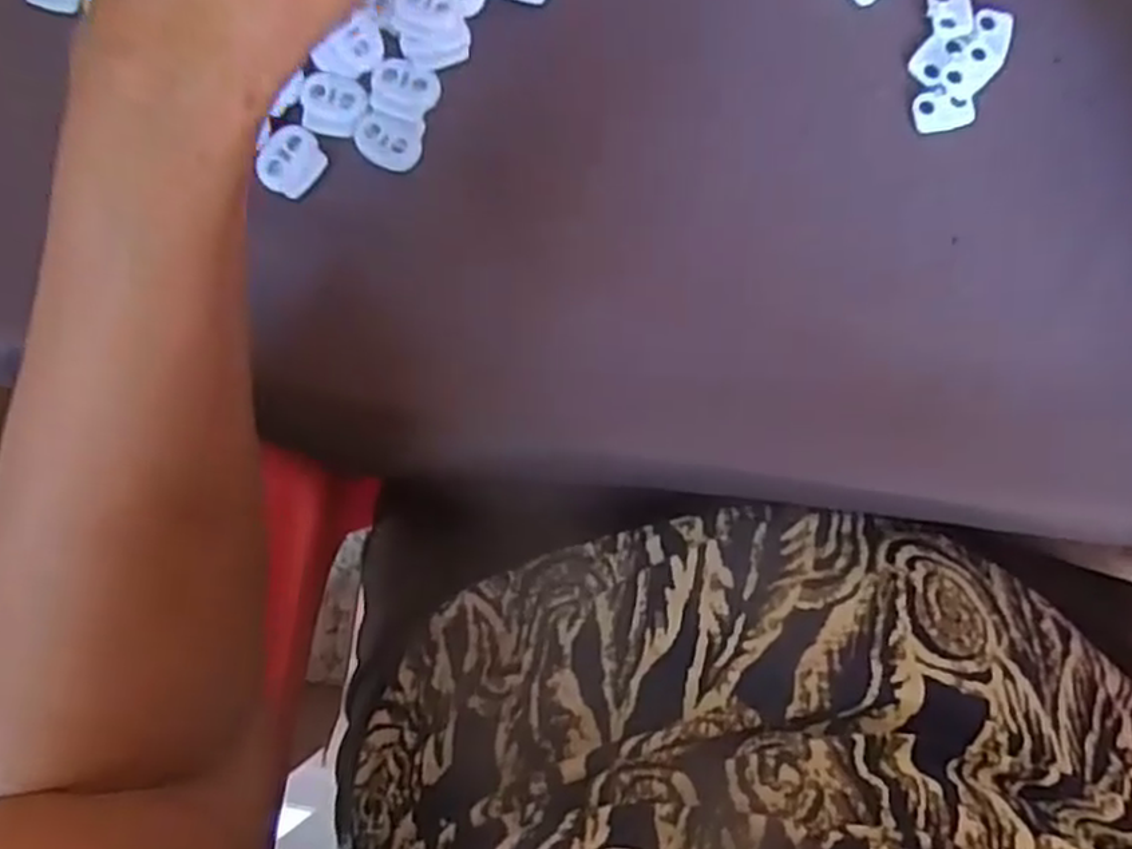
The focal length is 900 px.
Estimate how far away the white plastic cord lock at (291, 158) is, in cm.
29.6
